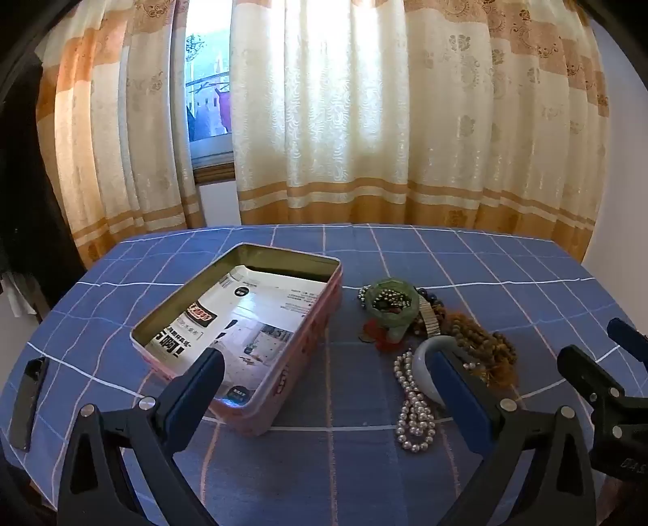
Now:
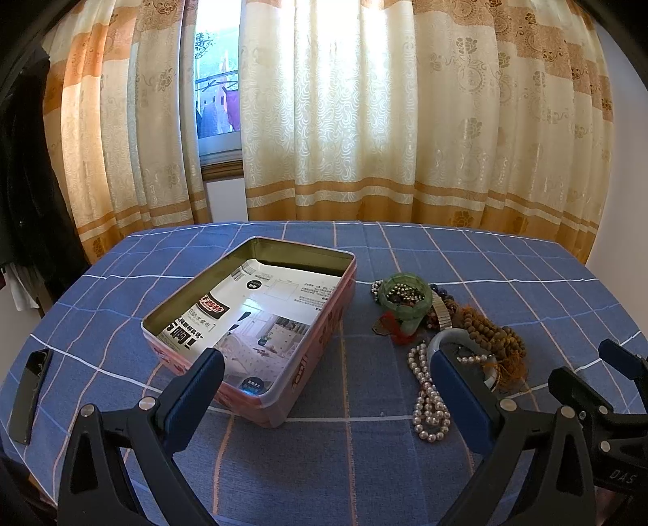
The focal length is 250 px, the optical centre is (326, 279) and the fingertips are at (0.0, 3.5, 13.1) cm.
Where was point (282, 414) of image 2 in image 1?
[266, 423]
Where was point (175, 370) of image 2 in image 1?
[164, 379]
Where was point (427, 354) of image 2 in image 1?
[413, 362]
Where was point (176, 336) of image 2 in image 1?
[165, 344]
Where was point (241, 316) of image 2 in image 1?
[229, 324]
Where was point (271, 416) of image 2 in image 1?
[253, 425]
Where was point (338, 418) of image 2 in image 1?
[321, 428]
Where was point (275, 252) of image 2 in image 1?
[262, 258]
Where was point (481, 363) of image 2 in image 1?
[469, 371]
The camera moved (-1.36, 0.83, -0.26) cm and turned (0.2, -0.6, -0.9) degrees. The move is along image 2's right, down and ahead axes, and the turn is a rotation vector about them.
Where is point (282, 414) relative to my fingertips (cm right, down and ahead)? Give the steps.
Match in image 1: (266, 423)
Lens distortion: too large to triangulate
Depth: about 16.1 cm
Right of the camera: about -3.2 cm
Down from the camera: about 9.9 cm
From the fingertips = (right, down, depth) - fingertips = (-3.2, 9.9, 16.1) - (0.0, 3.5, 13.1) = (-3.2, 6.4, 3.0) cm
Is that point where the fingertips would close? no
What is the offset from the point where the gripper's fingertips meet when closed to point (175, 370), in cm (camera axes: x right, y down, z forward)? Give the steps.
Match in image 1: (164, 379)
Lens distortion: too large to triangulate
Depth: about 18.2 cm
Right of the camera: about -13.5 cm
Down from the camera: about 8.2 cm
From the fingertips = (right, down, depth) - fingertips = (-13.5, 8.2, 18.2) - (0.0, 3.5, 13.1) = (-13.5, 4.7, 5.1) cm
Is that point where the fingertips would close? no
